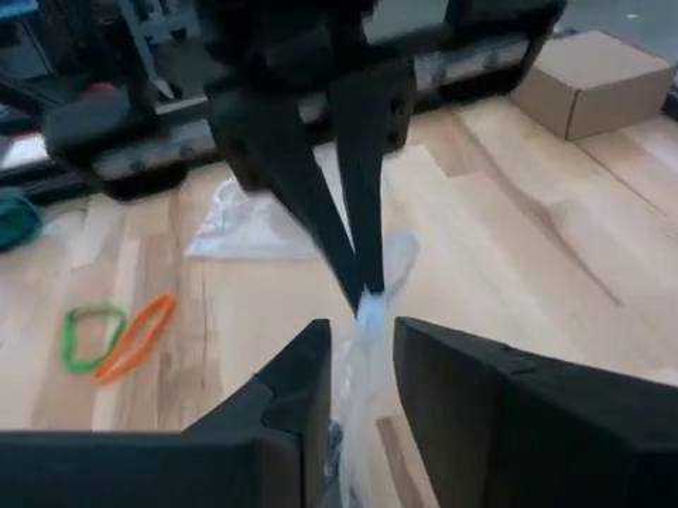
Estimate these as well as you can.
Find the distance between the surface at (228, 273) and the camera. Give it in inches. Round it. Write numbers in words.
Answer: fifteen inches
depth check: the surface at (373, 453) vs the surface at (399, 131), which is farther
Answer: the surface at (373, 453)
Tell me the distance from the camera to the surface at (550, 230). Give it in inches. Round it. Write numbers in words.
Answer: fourteen inches
